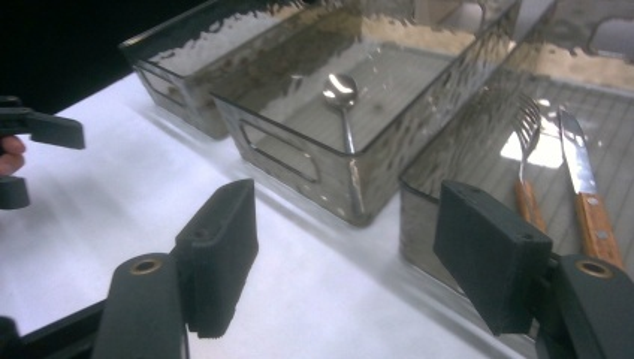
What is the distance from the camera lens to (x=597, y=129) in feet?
0.89

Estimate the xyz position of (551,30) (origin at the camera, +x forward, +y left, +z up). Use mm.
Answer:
(296, -215, 137)

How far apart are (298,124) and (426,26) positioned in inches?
7.75

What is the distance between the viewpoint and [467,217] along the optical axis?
86mm

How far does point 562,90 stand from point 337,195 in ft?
0.83

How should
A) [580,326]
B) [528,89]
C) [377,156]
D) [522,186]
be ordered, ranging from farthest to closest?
[528,89] → [522,186] → [377,156] → [580,326]

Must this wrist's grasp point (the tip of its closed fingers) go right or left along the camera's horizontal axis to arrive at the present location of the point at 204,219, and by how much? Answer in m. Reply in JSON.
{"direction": "left", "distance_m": 0.035}

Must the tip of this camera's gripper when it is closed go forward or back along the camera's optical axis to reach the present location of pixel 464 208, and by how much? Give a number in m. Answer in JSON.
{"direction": "back", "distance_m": 0.026}

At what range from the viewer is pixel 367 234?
9.43 inches

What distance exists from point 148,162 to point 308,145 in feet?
0.71

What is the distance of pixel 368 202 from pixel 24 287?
0.911 feet

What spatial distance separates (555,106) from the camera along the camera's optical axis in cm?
29.6

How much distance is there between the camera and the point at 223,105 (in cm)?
25.7

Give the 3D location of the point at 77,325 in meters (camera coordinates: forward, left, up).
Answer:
(0.057, 0.043, -0.026)

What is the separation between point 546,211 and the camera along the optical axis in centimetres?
22.5

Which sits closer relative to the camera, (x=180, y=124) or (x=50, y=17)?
(x=180, y=124)

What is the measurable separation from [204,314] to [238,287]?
0.01 m

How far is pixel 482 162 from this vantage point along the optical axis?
0.868ft

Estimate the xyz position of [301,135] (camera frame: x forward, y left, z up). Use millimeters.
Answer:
(206, 10, 28)

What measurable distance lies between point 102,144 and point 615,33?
51.5 cm

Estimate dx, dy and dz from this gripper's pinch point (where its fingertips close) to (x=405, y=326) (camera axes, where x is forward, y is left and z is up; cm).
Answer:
(8.0, -4.4, -8.1)

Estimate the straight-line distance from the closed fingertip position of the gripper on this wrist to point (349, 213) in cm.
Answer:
12.3

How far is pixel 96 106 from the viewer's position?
1.437ft

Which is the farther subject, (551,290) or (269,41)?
(269,41)

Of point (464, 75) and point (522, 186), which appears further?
point (464, 75)

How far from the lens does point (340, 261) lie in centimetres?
22.8

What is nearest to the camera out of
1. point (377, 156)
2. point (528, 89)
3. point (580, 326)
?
point (580, 326)
